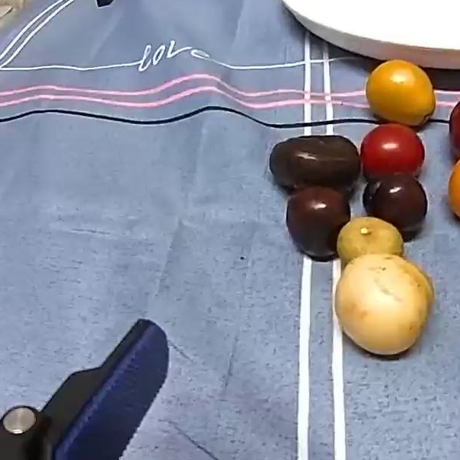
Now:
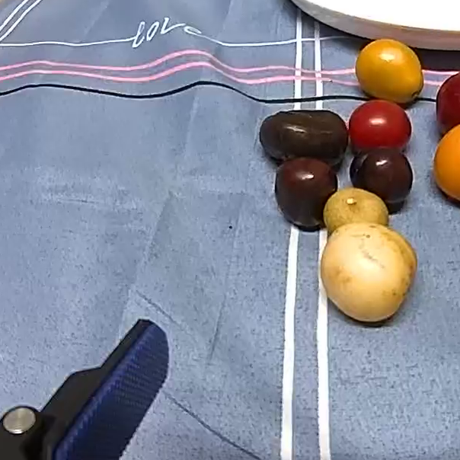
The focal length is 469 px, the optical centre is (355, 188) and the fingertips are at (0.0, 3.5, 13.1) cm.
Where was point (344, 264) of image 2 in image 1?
[360, 297]
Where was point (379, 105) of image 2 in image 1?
[391, 129]
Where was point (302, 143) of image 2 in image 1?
[314, 171]
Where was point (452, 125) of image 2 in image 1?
out of view
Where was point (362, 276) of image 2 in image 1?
[379, 309]
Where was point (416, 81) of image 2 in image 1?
[428, 102]
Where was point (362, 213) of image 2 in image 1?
[376, 243]
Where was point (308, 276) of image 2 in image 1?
[322, 308]
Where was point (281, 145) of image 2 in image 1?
[293, 173]
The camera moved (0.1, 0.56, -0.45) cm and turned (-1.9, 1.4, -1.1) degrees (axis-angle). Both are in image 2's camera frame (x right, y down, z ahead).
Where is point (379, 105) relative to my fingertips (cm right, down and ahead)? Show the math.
In image 1: (391, 129)
Lens distortion: small
Corrected for the turn = (391, 129) rotated by (1.9, -1.4, 1.1) degrees = (381, 114)
Disparity in y = 114 − 105 = 9 px, too small to triangulate
Depth ≈ 24.0 cm
Right of the camera = (x − centre x) × depth / focal length = (379 − 355) × 24.0 / 469 = 1.2 cm
Down from the camera = (y − centre y) × depth / focal length = (105 − 188) × 24.0 / 469 = -4.2 cm
Offset = (right, down, depth) − fingertips = (1.2, -4.2, 24.0) − (0.0, 3.5, 13.1) = (1.2, -7.7, 10.9) cm
If I closed now, would that point be between the fingertips? no
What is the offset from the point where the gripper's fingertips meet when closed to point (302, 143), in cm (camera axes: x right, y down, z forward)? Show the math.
In image 1: (314, 171)
Lens distortion: small
Corrected for the turn = (314, 171) rotated by (1.9, -1.4, 1.1) degrees = (303, 154)
Disparity in y = 154 − 143 = 11 px
Pixels from centre = 154 − 188 = -34 px
Depth = (focal length × move down − pixels from centre × move ahead) / disparity = (469 × 0.56 − (-34) × (-0.45)) / 11 = (262.64 − 15.3) / 11 = 247.34 / 11 = 22.5 cm
Right of the camera = (x − centre x) × depth / focal length = (302 − 355) × 22.5 / 469 = -2.5 cm
Down from the camera = (y − centre y) × depth / focal length = (143 − 188) × 22.5 / 469 = -2.2 cm
Offset = (right, down, depth) − fingertips = (-2.5, -2.2, 22.5) − (0.0, 3.5, 13.1) = (-2.5, -5.7, 9.4) cm
If I closed now, would that point be between the fingertips? no
